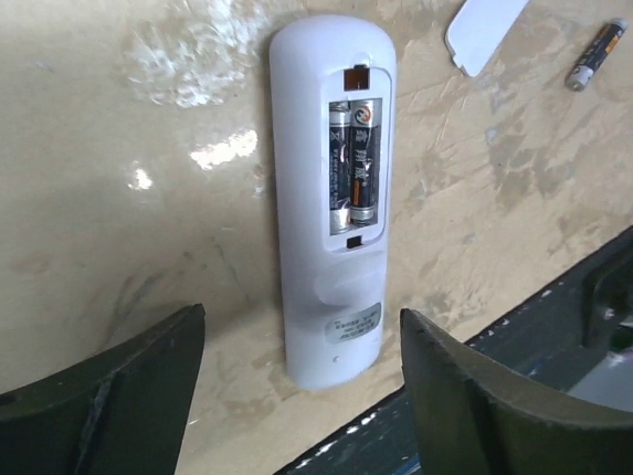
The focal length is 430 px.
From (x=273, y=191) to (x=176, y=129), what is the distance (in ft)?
0.131

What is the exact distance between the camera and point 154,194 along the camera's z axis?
0.134m

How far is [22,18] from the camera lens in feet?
0.343

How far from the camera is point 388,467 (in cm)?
25.2

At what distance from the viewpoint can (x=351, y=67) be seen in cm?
13.4

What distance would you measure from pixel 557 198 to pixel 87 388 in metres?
0.268

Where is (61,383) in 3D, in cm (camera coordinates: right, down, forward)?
(-4.9, 2.8, 8.3)

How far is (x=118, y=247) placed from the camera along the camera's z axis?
0.134m

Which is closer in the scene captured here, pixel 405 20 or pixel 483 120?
pixel 405 20

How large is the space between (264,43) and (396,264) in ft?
0.372

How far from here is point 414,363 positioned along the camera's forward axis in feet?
0.401

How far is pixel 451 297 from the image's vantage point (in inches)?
9.30

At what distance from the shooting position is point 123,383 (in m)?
0.089

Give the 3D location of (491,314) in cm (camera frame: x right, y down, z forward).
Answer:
(10.9, 4.8, 26.5)

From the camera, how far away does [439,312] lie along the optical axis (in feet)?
0.771

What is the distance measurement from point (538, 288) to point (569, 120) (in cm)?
11.1

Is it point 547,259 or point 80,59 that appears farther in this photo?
point 547,259

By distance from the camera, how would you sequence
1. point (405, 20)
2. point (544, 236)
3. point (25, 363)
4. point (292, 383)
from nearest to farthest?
point (25, 363), point (405, 20), point (292, 383), point (544, 236)

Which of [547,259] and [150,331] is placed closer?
[150,331]

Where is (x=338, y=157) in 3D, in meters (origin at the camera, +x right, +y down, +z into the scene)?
(0.007, -0.026, 0.142)

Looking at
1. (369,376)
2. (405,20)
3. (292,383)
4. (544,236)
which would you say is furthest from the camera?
(544,236)

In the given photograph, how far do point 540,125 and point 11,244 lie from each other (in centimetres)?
23.9

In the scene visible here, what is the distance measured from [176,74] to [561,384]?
1.209ft
